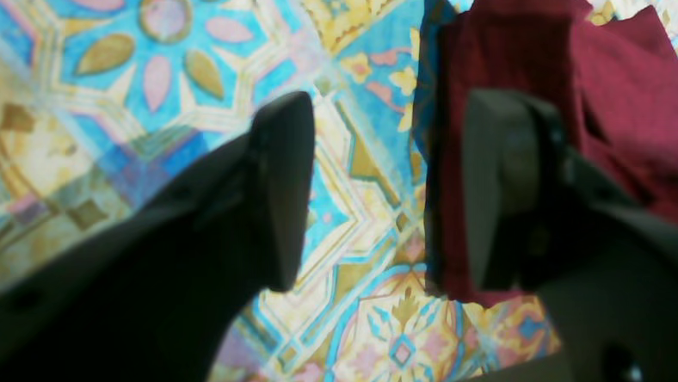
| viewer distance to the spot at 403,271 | 22.6 centimetres. |
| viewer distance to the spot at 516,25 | 19.0 centimetres. |
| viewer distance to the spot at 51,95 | 14.7 centimetres. |
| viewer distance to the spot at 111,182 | 15.8 centimetres. |
